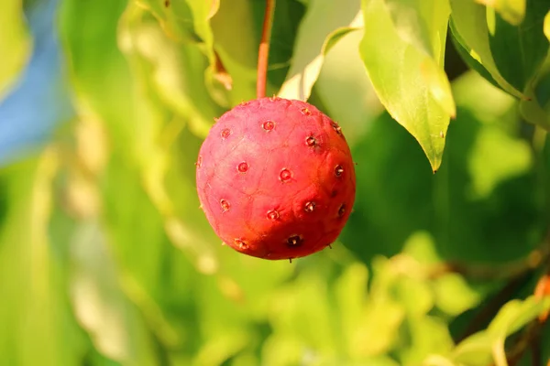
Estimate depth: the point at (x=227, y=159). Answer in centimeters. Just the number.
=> 13.8
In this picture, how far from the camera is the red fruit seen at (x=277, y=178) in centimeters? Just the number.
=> 13.6
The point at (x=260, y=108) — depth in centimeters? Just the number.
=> 14.0
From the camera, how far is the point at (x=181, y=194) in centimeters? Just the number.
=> 18.8
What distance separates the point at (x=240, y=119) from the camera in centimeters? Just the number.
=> 14.0
